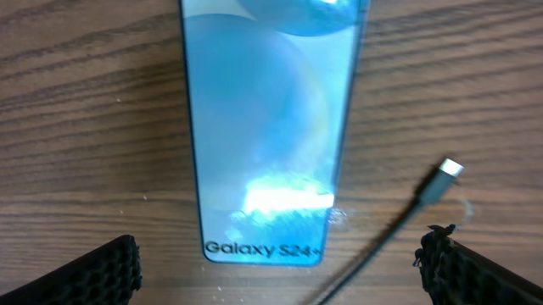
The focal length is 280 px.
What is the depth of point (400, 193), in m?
0.159
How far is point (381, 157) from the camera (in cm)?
14.9
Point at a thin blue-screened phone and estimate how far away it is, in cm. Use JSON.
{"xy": [270, 47], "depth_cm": 11.7}
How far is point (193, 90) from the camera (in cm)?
12.6
